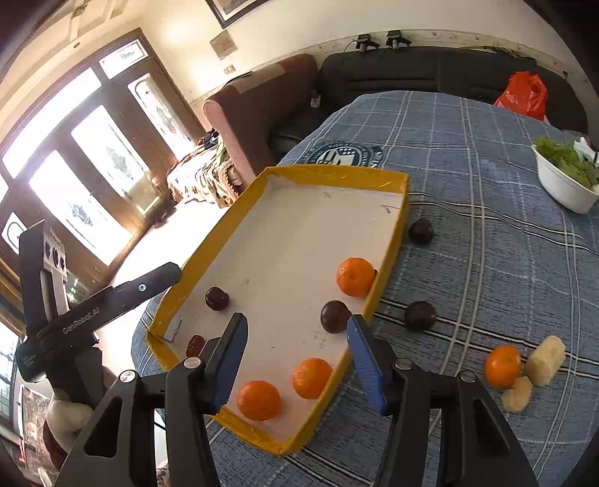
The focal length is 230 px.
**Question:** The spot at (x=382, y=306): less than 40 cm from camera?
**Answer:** Yes

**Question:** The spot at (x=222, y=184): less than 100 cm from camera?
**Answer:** No

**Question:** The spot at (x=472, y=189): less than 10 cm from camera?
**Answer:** No

